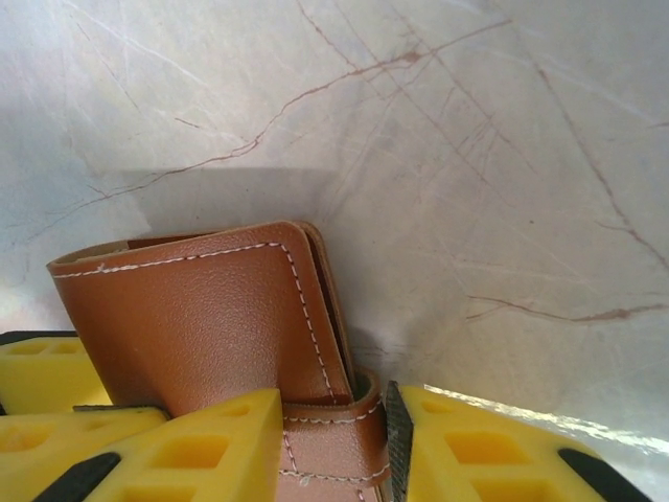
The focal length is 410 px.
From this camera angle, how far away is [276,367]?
0.294 feet

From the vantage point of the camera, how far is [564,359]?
7.5cm

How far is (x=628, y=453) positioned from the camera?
0.078 m

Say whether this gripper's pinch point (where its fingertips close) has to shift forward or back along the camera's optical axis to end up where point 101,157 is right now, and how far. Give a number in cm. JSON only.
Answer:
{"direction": "forward", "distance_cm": 1.8}

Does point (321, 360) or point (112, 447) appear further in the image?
point (321, 360)

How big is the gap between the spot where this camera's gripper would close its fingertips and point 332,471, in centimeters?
1.5

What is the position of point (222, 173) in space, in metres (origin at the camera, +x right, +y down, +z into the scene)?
(-0.024, -0.018, 0.093)

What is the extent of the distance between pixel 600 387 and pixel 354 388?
47 millimetres

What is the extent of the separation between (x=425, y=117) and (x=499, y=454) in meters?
0.057

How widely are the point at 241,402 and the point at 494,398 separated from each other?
53 mm

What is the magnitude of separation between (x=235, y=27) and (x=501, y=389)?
0.290ft

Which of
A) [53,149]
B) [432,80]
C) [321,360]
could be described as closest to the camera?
[432,80]

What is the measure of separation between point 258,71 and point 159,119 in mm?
32

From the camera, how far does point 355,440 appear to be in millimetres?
88

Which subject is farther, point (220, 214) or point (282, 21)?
point (220, 214)

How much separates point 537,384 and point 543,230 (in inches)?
1.31

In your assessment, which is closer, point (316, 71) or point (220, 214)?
point (316, 71)

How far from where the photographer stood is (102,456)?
0.203 ft

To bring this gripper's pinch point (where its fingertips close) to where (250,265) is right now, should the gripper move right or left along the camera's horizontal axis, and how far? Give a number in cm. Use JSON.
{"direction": "left", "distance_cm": 1.7}

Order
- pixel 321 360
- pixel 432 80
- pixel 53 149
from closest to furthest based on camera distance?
pixel 432 80, pixel 321 360, pixel 53 149

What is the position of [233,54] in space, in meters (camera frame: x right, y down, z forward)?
(-0.018, -0.038, 0.078)

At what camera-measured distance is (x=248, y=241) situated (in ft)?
0.265

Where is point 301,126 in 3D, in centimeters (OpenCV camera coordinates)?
(-0.5, -2.4, 7.8)

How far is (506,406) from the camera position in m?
0.087

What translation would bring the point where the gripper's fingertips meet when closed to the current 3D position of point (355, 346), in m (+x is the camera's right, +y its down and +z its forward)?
(0.005, -0.012, 0.007)

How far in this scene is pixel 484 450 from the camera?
2.78 inches

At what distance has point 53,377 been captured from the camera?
0.126 m
